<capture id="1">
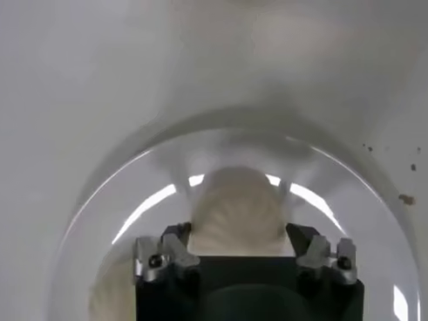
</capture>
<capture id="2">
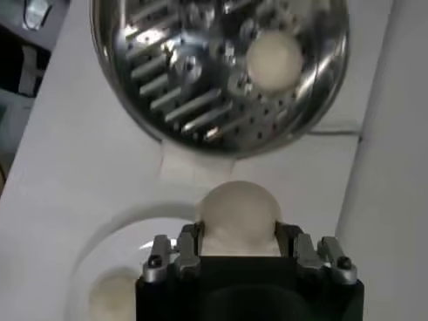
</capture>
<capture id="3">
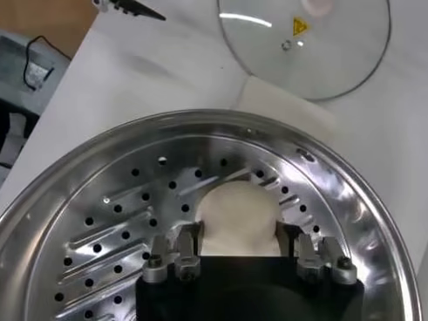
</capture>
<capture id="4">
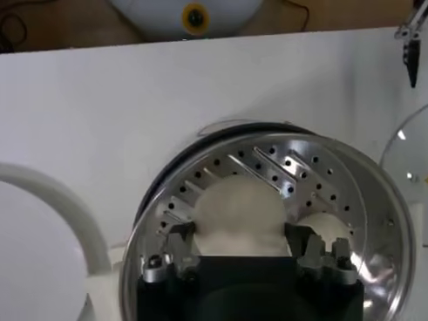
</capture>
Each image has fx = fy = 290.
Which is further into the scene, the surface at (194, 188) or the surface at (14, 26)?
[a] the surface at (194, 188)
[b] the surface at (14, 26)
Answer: b
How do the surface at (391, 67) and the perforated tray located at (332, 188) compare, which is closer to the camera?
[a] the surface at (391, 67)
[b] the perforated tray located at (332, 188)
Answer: b
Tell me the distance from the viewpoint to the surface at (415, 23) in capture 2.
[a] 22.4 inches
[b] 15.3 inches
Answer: a
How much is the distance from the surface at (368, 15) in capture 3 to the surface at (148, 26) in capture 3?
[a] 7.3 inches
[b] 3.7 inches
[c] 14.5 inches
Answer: c
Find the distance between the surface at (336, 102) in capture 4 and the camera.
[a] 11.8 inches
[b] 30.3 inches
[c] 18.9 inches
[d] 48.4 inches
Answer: c
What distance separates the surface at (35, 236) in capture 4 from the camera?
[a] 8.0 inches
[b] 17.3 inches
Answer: b
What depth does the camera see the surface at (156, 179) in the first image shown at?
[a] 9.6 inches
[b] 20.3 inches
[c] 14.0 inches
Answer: a
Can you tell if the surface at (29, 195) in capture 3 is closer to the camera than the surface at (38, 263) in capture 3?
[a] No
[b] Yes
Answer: b
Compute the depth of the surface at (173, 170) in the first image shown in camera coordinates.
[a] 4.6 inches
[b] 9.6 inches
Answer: b
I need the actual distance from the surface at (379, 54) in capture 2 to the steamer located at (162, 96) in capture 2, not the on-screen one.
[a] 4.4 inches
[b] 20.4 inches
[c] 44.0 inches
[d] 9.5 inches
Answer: b
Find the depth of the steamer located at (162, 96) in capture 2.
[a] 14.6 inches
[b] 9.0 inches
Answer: a
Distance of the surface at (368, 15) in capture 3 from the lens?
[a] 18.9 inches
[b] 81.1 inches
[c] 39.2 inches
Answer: a
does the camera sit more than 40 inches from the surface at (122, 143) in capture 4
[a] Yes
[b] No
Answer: b
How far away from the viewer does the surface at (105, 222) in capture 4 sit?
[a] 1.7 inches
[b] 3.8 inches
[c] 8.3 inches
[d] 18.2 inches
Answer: d
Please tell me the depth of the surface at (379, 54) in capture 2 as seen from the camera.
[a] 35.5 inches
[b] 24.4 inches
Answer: b
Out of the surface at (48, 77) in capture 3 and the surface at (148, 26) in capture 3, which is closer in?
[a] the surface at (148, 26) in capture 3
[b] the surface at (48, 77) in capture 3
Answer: a
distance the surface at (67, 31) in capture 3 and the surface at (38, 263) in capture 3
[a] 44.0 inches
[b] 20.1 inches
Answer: a
